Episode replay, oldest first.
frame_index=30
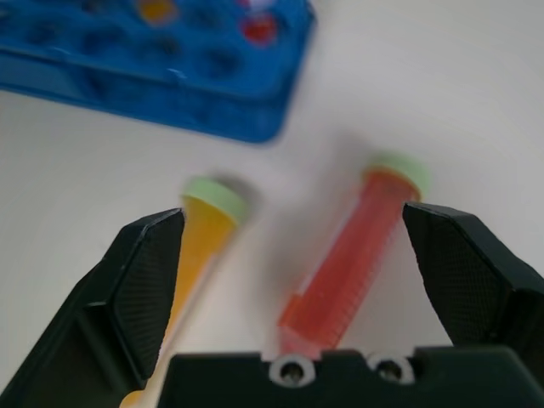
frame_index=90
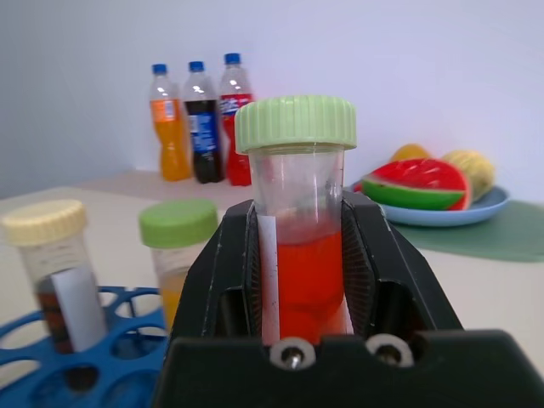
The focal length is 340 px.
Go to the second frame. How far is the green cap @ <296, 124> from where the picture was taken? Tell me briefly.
7.7cm or so.
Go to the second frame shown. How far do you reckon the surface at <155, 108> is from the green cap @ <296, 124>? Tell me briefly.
That's roughly 71.9cm.
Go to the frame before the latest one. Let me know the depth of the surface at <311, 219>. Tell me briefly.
It's 18.5cm away.
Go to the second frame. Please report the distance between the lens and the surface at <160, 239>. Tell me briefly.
14.7cm or so.
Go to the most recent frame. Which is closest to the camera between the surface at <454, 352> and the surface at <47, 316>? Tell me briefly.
The closer one is the surface at <454, 352>.
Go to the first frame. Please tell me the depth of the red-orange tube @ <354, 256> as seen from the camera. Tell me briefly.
It's 15.4cm away.
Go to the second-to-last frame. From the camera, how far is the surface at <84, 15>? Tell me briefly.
The camera is 20.3cm from the surface at <84, 15>.
